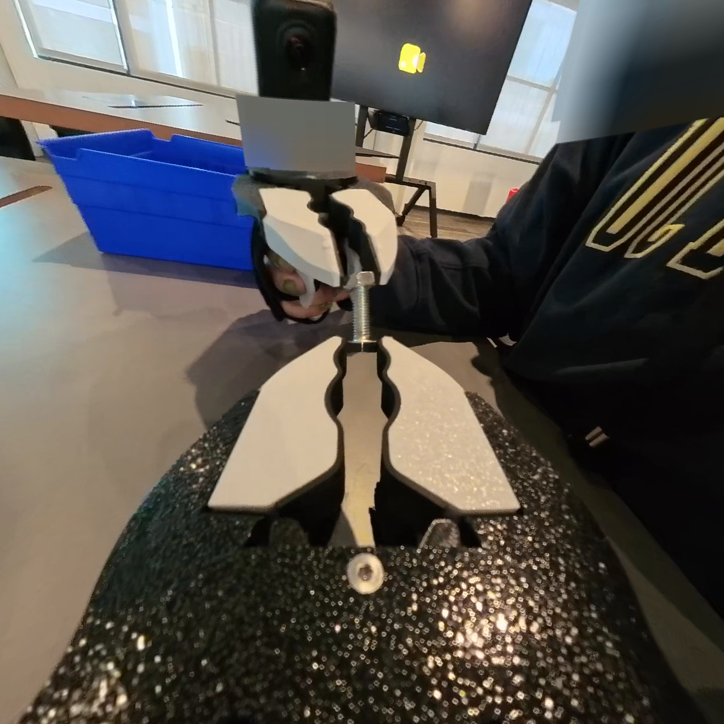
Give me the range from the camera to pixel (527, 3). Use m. Close to 2.077 m.
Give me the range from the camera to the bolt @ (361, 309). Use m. Close to 0.129 m.
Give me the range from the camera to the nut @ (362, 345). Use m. Close to 0.129 m.
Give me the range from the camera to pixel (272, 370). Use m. Close to 0.246 m.
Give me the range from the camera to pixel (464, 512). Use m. Close to 0.063 m.
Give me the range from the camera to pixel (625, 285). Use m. Close to 0.188 m.
